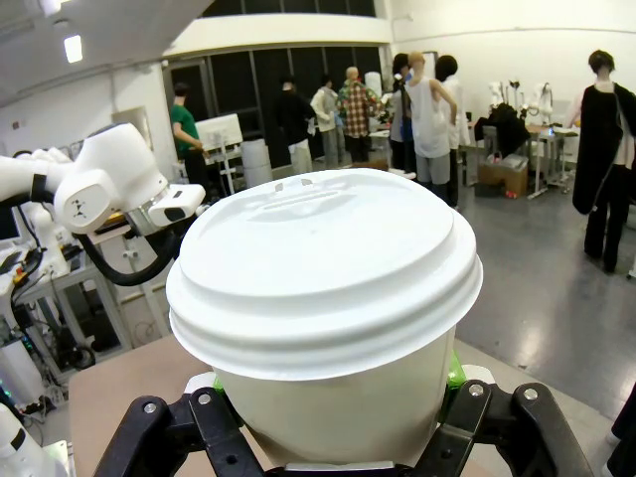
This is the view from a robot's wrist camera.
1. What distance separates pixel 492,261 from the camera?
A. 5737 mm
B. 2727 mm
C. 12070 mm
B.
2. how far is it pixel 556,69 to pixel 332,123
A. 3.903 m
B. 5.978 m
A.
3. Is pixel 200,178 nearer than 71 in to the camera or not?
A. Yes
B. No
B.
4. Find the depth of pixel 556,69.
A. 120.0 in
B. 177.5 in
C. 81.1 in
B.
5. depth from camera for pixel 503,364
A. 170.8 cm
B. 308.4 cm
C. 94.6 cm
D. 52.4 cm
A.
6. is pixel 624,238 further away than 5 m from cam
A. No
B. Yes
A.
